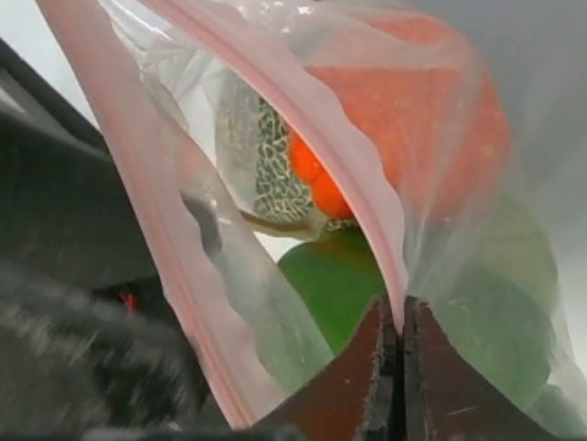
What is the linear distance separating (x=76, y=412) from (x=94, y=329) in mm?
12

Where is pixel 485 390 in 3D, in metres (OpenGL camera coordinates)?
(0.026, -0.023, -0.089)

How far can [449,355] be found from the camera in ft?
0.34

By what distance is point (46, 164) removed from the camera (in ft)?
0.54

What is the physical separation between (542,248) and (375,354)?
0.869 ft

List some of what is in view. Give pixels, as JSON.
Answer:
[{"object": "zip-top bag", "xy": [276, 85]}]

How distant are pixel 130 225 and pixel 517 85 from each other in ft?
0.80

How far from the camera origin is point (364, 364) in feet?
0.33

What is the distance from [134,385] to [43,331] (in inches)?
0.62

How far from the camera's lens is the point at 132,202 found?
17.0 centimetres

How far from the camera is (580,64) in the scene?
1.054ft

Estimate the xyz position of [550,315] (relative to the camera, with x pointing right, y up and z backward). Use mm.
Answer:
(131, -49, -335)

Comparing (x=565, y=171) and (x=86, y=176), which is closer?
(x=86, y=176)

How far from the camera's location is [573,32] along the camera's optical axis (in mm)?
321

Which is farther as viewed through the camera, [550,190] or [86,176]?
[550,190]

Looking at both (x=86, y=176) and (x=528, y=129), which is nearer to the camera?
(x=86, y=176)

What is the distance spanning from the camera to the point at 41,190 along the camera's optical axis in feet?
0.55

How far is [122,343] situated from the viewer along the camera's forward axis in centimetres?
10.3
